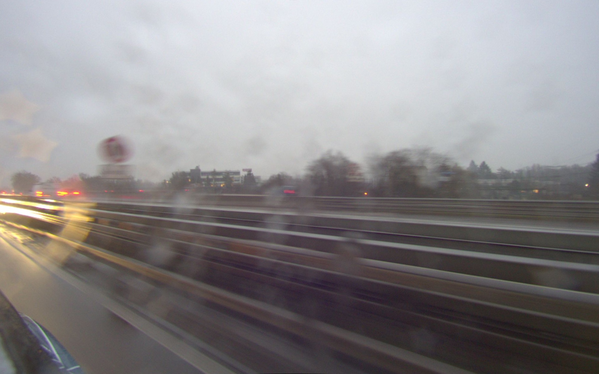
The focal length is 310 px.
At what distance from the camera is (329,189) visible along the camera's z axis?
4720 cm

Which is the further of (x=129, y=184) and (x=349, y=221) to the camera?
(x=129, y=184)

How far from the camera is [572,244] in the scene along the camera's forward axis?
290 centimetres

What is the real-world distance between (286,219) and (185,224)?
149 inches

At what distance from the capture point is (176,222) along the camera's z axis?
850 centimetres

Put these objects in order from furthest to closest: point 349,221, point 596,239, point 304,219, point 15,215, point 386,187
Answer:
point 386,187
point 15,215
point 304,219
point 349,221
point 596,239

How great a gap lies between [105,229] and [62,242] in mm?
1365

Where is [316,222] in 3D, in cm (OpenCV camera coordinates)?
(33, 54, 478)

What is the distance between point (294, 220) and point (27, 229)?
12.3m

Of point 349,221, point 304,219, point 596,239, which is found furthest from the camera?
point 304,219

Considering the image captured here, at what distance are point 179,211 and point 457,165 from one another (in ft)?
97.4

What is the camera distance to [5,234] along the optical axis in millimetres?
11453

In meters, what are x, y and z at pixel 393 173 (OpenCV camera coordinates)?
(11.12, -1.39, 34.94)

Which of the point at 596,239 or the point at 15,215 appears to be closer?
the point at 596,239

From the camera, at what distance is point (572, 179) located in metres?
14.6

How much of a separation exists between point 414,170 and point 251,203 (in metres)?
20.2

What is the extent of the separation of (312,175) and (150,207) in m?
38.8

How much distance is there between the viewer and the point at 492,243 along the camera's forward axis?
11.2ft

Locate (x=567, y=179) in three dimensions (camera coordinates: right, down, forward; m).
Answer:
(13.12, -0.31, 15.00)

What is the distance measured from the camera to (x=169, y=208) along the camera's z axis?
7791 millimetres

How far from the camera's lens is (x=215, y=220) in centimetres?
712

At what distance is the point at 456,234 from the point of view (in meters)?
3.54

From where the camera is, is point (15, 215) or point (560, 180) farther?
point (15, 215)
